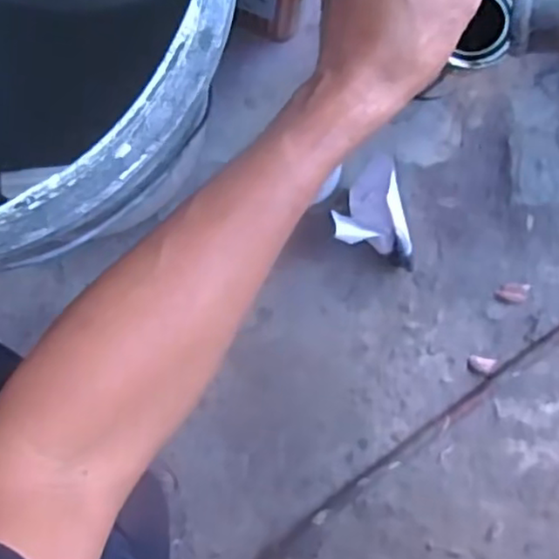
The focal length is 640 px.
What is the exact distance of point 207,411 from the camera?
0.68 metres

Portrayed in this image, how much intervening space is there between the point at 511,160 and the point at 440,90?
0.09 m

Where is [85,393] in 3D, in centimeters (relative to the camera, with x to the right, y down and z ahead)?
(-9.0, 5.2, 29.5)

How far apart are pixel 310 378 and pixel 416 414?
10.3cm

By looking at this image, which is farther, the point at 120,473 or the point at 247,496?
the point at 247,496

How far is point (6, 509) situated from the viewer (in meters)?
0.27

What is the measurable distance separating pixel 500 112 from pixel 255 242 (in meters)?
0.40

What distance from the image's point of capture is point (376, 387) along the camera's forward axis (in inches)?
26.37

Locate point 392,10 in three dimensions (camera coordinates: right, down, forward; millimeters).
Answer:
(57, -138, 329)

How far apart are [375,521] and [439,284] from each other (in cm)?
24.2

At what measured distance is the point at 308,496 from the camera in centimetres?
68.4

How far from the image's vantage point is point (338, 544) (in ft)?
2.31

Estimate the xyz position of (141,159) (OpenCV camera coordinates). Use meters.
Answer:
(-0.063, -0.055, 0.284)

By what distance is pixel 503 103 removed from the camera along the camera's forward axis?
0.64 m

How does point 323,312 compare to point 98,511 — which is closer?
point 98,511

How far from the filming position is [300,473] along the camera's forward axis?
680 millimetres

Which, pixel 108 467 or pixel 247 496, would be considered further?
pixel 247 496

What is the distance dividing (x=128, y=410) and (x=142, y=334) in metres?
0.04

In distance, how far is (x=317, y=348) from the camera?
2.166 ft

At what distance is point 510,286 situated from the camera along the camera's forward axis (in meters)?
0.67

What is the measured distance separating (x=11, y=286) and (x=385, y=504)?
1.396 feet
